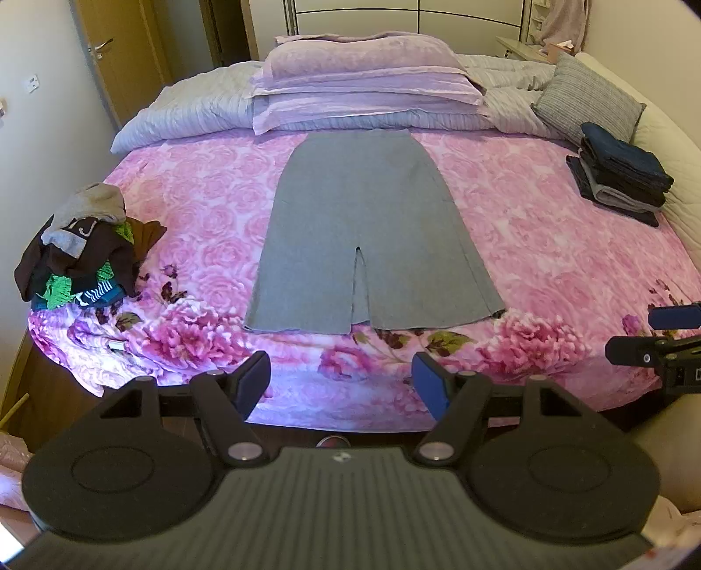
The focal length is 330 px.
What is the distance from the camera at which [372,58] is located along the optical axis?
824 millimetres

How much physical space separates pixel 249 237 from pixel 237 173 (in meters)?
0.29

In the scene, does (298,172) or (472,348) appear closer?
(472,348)

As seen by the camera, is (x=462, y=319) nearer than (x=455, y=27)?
Yes

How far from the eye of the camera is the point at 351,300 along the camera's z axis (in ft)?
2.04

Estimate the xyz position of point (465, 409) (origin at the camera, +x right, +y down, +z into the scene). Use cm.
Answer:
(3.1, 3.1, 7.6)

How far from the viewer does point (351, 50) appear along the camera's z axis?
81.3cm

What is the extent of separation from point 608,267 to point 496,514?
873mm

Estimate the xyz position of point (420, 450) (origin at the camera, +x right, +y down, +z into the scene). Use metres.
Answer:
(0.016, 0.035, 0.063)

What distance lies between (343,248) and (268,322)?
24.2cm

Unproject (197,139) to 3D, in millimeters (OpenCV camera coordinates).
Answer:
(-569, -561, 1039)

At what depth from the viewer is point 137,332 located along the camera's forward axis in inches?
21.93

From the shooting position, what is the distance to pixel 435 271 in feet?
2.17

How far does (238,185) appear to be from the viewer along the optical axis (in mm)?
858

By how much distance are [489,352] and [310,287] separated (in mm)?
363

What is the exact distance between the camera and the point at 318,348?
0.55 metres

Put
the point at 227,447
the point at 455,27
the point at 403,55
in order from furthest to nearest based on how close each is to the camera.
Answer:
the point at 455,27
the point at 403,55
the point at 227,447

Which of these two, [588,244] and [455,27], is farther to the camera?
[455,27]

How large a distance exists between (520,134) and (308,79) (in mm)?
787

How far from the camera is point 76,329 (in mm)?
540

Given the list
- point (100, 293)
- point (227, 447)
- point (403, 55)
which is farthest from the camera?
point (403, 55)

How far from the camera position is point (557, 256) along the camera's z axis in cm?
66.2

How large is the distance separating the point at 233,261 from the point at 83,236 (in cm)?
34.8
